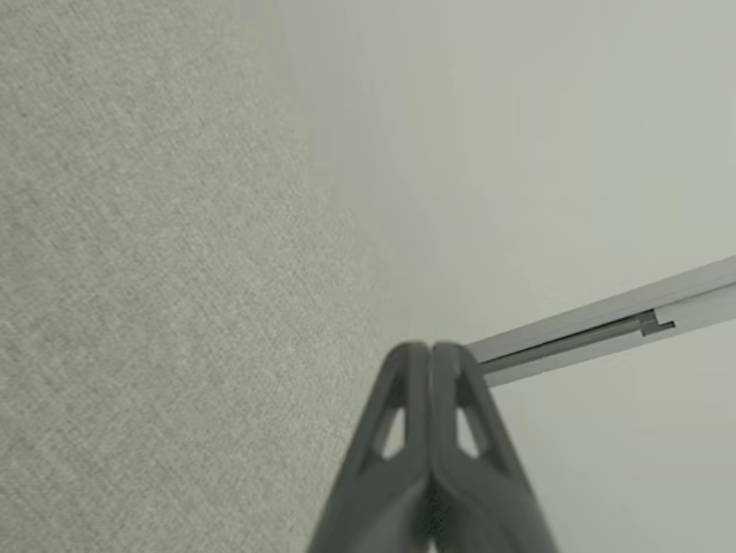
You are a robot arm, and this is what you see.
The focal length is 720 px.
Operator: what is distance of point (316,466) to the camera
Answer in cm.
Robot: Point (316,466) sits about 29.1 centimetres away.
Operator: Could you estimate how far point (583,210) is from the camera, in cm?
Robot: I'd estimate 71.1 centimetres.
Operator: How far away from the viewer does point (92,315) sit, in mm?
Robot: Looks like 221 millimetres.
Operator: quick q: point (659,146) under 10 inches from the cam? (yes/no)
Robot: No
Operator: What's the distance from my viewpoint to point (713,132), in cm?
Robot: 65.0 centimetres or so.
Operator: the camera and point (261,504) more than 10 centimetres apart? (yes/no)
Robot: Yes
